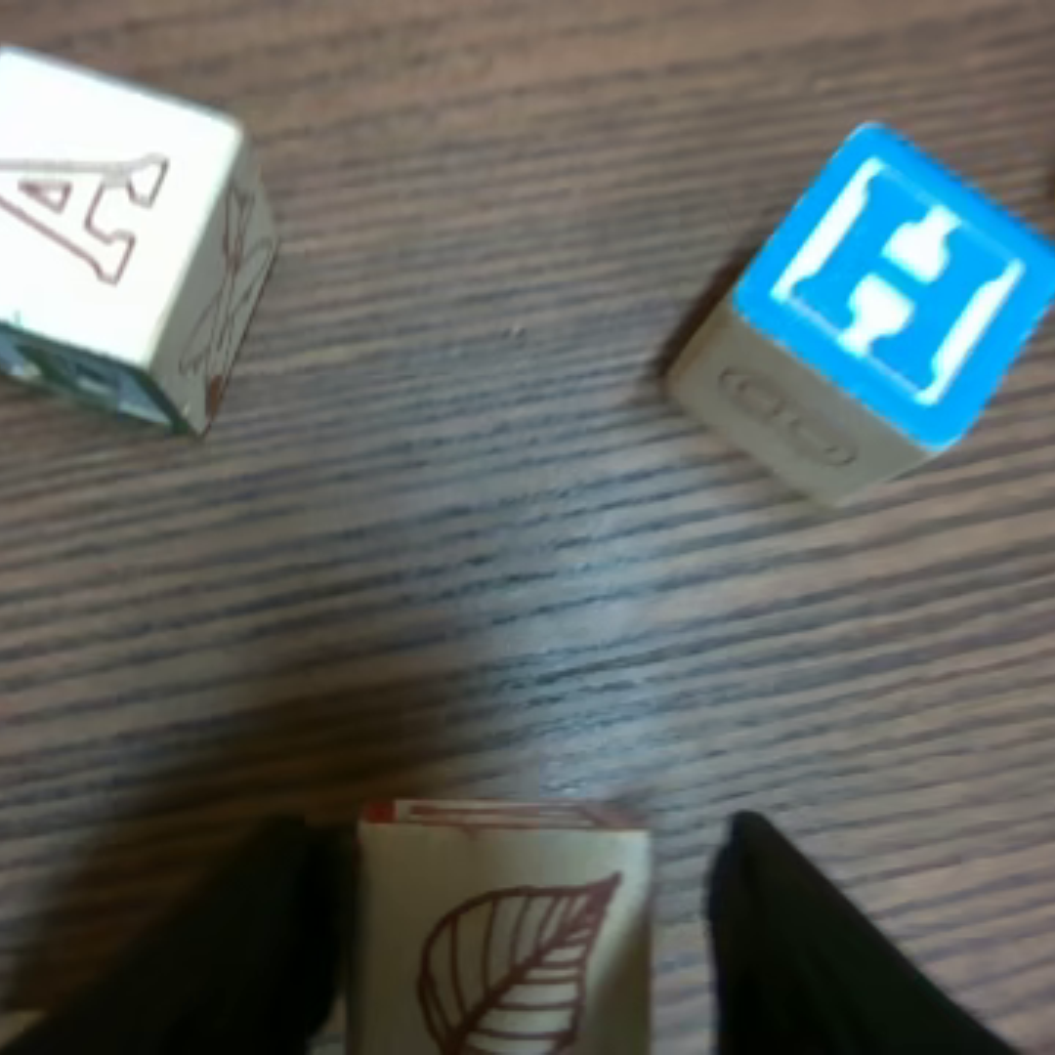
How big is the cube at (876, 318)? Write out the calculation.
Physical size ≈ 4.0 cm
Edges: (771, 466), (968, 189)
Apparent size = √((968 − 771)² + (466 − 189)²) = 340 px
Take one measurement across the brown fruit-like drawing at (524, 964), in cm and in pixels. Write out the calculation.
Physical size ≈ 1.6 cm
Edges: (423, 964), (587, 964)
Apparent size = 587 − 423 = 164 px
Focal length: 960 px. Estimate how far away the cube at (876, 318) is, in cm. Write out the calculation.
Distance from the camera = focal length × physical size / apparent size = 960 × 4.0 / 340 = 11.3 cm
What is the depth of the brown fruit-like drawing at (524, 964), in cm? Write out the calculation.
Distance from the camera = focal length × physical size / apparent size = 960 × 1.6 / 164 = 9.4 cm
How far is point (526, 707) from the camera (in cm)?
12.7
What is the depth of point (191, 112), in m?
0.11
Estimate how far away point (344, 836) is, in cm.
12.2
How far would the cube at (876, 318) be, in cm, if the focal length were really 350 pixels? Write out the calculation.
Distance from the camera = focal length × physical size / apparent size = 350 × 4.0 / 340 = 4.1 cm
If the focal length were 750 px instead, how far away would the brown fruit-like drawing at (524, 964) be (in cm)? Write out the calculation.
Distance from the camera = focal length × physical size / apparent size = 750 × 1.6 / 164 = 7.3 cm
